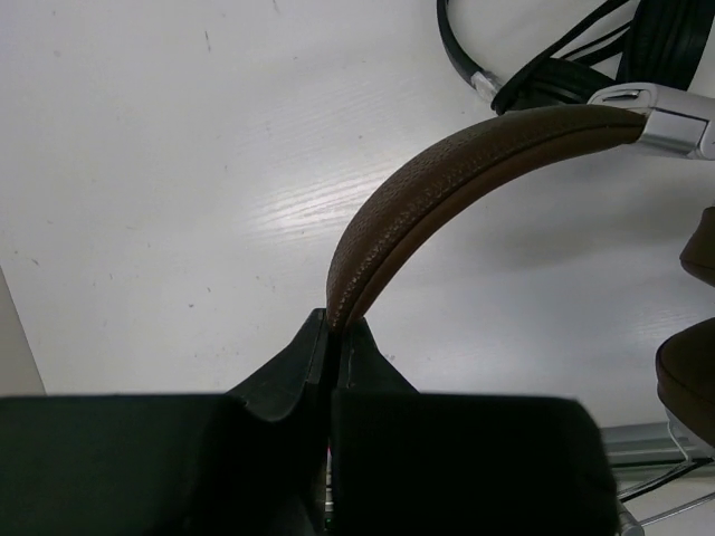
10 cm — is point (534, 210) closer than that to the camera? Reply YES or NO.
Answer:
NO
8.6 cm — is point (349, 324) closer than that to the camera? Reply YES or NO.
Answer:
NO
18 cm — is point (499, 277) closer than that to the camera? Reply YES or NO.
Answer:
NO
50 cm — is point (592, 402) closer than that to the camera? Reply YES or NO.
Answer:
YES
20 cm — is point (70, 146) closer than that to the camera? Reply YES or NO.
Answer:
NO
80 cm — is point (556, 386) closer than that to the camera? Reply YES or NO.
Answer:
YES
